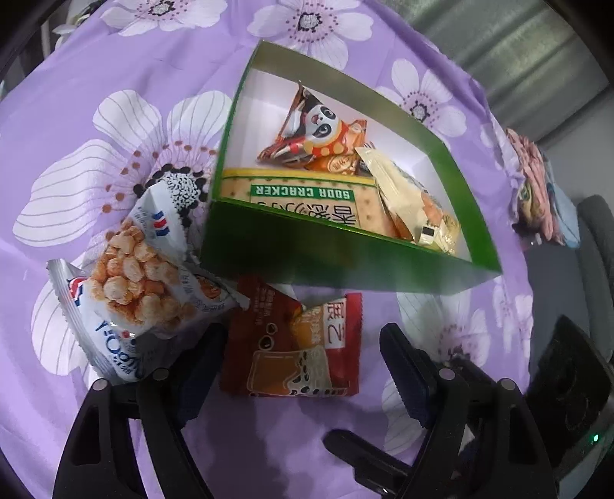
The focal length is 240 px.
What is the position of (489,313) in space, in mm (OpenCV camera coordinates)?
(298, 83, 289)

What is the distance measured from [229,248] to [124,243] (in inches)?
1.67

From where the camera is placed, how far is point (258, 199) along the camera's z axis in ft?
0.408

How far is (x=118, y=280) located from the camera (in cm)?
6.1

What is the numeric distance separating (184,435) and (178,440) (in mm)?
58

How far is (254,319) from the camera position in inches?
4.24

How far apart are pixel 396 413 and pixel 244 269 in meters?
0.149

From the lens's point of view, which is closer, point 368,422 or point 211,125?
point 368,422

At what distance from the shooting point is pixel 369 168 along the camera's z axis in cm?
16.6

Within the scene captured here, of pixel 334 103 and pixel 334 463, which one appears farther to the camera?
pixel 334 103

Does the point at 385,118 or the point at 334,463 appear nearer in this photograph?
the point at 334,463

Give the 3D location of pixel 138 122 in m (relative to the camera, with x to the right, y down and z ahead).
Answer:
(-0.128, -0.108, 0.124)

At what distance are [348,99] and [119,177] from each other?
0.740 ft

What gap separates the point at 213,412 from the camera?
94mm

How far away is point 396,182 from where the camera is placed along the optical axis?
15.8cm

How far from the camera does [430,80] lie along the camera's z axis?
0.341 meters

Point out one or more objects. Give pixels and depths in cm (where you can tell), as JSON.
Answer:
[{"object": "purple flowered cloth", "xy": [96, 77]}, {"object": "green box", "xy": [345, 253], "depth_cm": 10.5}, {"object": "soda cracker pack", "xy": [307, 204], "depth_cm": 12.9}, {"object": "gold pack", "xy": [415, 200], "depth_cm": 15.3}, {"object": "panda pack", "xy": [319, 131], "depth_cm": 15.1}, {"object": "red snack pack", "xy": [296, 342], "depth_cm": 11.3}]

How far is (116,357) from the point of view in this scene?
0.061 meters
